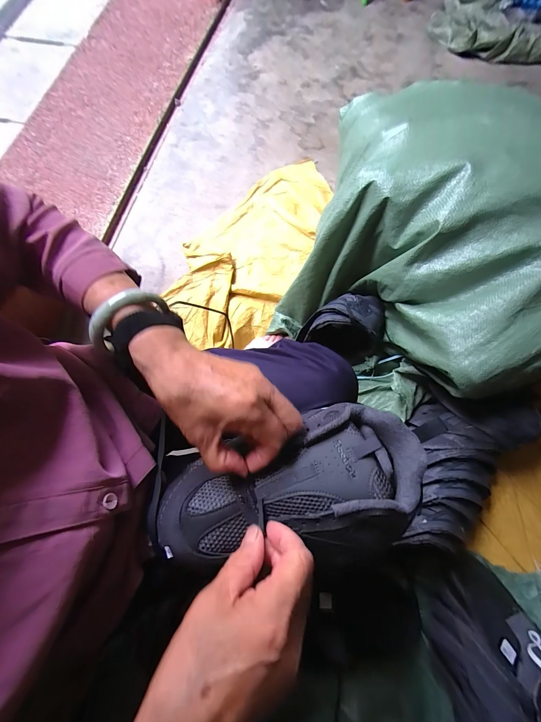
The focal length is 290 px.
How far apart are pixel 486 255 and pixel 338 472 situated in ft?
1.57

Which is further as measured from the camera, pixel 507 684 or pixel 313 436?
pixel 507 684

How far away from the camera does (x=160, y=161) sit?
1.04 meters

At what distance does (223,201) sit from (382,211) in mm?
621

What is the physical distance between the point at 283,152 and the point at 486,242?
841mm

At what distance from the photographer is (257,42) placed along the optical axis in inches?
49.93

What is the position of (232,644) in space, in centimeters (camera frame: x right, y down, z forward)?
(-2.2, 15.8, 16.5)

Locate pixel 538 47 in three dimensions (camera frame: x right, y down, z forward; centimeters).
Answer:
(103.2, -120.6, 113.7)

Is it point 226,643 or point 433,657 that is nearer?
point 226,643

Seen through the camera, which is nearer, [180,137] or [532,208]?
[532,208]

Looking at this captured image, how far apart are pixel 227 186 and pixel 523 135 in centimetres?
80.0

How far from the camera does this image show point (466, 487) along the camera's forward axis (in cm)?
57.2

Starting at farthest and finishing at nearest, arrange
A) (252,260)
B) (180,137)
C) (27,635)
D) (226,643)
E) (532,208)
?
(180,137) > (252,260) > (532,208) > (27,635) > (226,643)

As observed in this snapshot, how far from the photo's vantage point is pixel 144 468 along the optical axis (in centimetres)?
29.8

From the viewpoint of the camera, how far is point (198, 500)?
0.864 ft

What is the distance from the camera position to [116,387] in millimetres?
337

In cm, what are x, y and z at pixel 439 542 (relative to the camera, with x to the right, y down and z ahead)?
(31.1, 33.4, 54.4)

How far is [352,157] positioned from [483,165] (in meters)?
0.28

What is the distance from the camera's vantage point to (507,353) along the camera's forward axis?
47.5 centimetres

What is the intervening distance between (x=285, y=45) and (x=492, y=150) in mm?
1273

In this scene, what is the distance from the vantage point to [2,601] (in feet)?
0.62

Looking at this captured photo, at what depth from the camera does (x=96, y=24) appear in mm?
1279

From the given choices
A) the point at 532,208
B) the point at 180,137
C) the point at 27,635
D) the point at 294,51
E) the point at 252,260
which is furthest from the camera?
the point at 294,51
